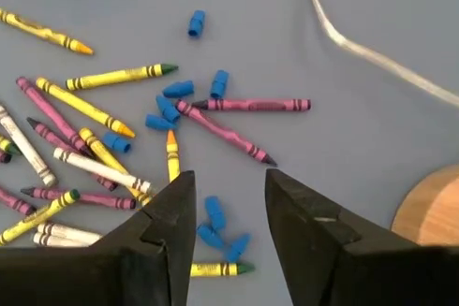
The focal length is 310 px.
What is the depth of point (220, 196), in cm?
23.5
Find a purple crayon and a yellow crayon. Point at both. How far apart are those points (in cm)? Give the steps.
Purple crayon: at (185, 109), depth ~ 23.8 cm
Yellow crayon: at (17, 21), depth ~ 25.3 cm
Offset across the image ~ 16.1 cm
Depth offset = 25.3 - 23.8 = 1.5 cm
Straight-line distance = sqrt(offset across the image**2 + depth offset**2) = sqrt(16.1**2 + 1.5**2) = 16.2 cm
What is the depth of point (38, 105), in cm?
24.4
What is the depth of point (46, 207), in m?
0.23
